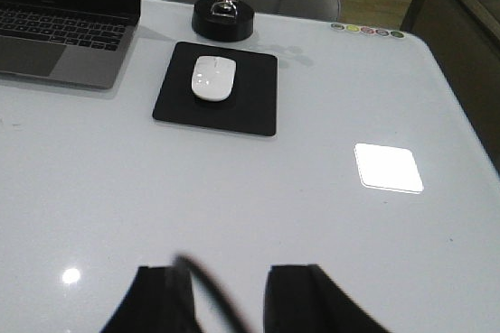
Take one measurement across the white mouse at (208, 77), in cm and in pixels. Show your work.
Real size ≈ 5.5 cm
Opposite edges: (193, 75), (232, 81)
Size in pixels = √((232 - 193)² + (81 - 75)²) = 39 px
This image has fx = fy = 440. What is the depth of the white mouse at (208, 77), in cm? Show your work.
Depth = focal length · real size / size in pixels = 440 · 5.5 / 39 = 62.1 cm
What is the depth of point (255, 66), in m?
0.691
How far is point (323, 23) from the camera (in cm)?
82.1
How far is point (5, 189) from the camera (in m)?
0.468
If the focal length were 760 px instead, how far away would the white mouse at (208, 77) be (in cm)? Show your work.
Depth = focal length · real size / size in pixels = 760 · 5.5 / 39 = 107.2 cm
